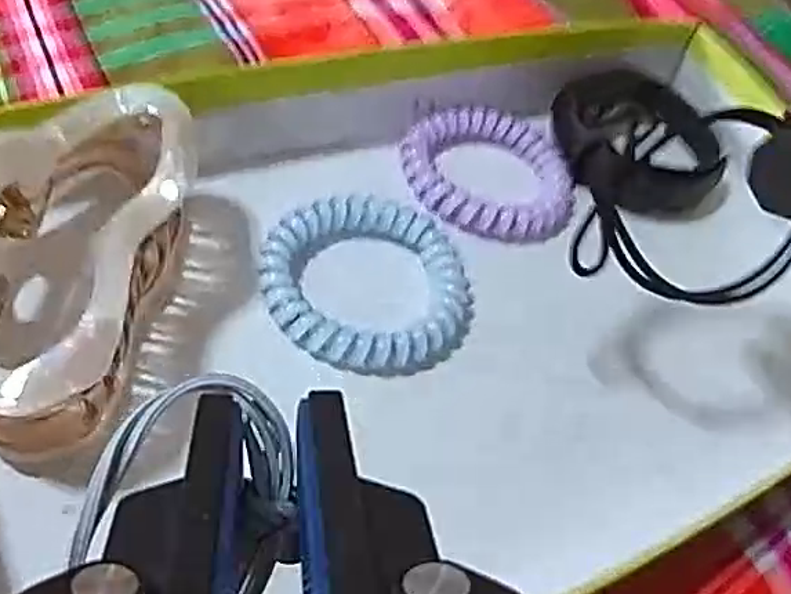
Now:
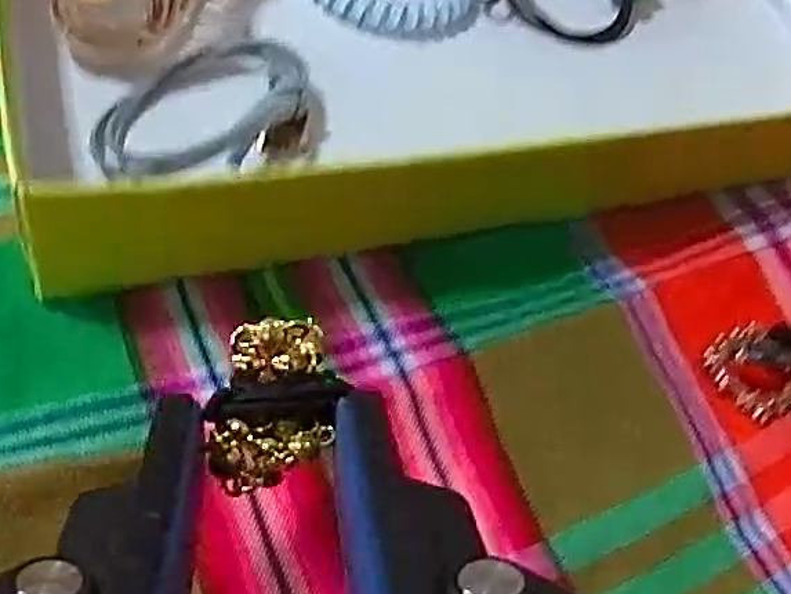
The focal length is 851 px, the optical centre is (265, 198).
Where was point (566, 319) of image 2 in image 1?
out of view
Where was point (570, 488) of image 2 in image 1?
out of view
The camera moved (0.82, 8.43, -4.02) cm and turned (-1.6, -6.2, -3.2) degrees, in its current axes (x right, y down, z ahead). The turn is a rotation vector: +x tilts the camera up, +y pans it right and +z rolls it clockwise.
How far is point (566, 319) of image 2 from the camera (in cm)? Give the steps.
Match in image 1: out of view, so can't triangulate
Depth by eye: about 18.2 cm
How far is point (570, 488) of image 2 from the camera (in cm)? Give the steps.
Match in image 1: out of view, so can't triangulate
Depth by eye: about 15.8 cm
